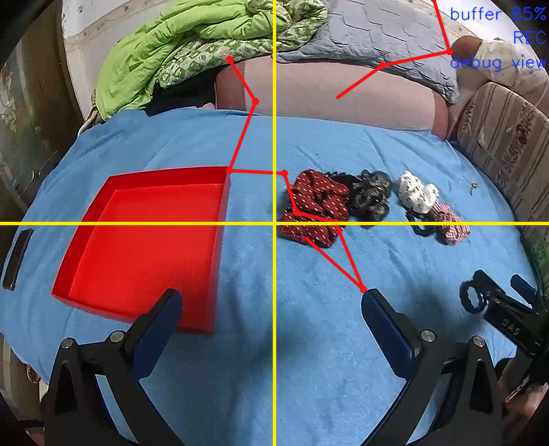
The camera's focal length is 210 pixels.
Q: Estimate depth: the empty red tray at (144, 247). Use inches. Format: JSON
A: {"answer_in": 9.7}
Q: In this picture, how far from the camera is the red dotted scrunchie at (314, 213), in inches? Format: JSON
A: {"answer_in": 9.5}
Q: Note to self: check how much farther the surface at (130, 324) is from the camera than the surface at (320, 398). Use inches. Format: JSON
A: {"answer_in": 1.4}
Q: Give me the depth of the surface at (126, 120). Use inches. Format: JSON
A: {"answer_in": 18.7}
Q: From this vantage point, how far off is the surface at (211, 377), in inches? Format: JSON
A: {"answer_in": 6.3}
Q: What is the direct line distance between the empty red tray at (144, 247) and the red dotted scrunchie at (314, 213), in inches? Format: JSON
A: {"answer_in": 8.8}
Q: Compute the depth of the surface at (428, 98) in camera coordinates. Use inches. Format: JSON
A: {"answer_in": 18.0}
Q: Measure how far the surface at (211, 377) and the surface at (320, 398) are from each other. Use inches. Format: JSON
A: {"answer_in": 4.2}
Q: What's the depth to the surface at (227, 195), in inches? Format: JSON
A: {"answer_in": 11.9}
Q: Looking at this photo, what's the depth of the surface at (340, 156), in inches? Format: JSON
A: {"answer_in": 15.5}
